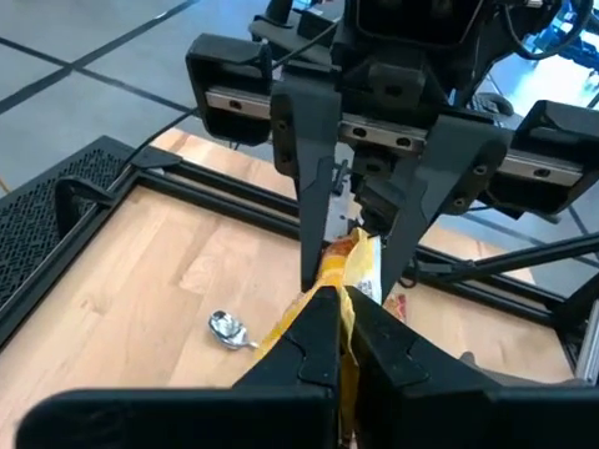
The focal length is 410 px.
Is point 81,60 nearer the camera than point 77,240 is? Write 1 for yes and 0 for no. 0
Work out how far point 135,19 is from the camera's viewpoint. 321.3 centimetres
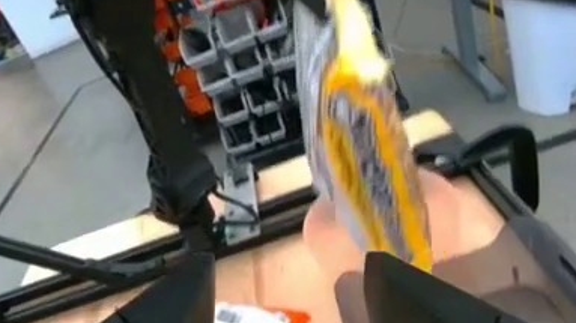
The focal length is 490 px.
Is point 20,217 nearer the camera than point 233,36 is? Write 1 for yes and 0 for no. 0
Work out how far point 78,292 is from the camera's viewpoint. 68.4 centimetres
